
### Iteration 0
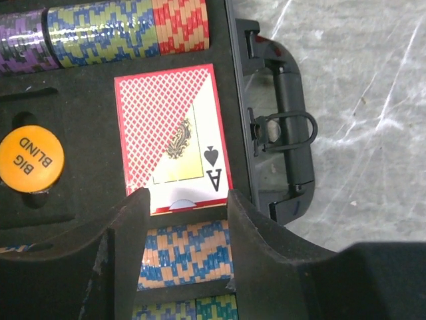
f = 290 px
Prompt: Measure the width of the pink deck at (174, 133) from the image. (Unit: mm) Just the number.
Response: 67

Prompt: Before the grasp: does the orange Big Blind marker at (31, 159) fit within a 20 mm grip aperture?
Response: No


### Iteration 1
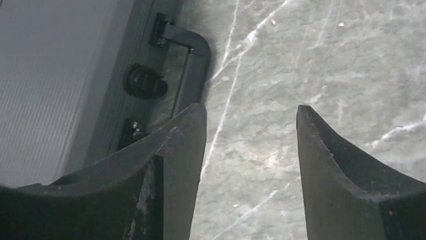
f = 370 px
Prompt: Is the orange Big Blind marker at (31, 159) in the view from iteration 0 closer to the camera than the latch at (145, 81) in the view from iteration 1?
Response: Yes

